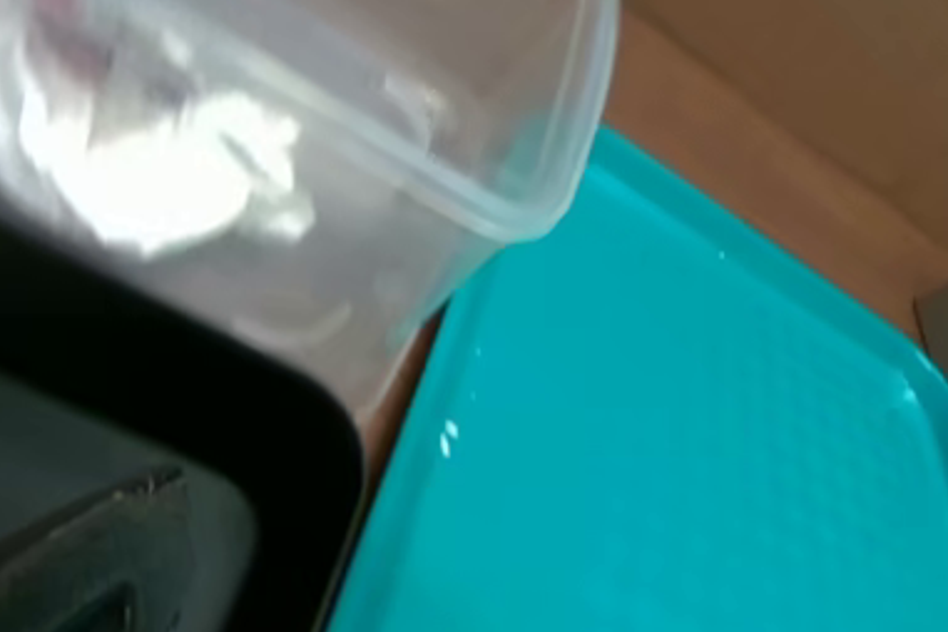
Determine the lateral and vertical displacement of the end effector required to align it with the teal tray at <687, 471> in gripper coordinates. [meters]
0.038 right; 0.149 down
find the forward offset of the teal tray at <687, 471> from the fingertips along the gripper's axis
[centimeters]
16.4
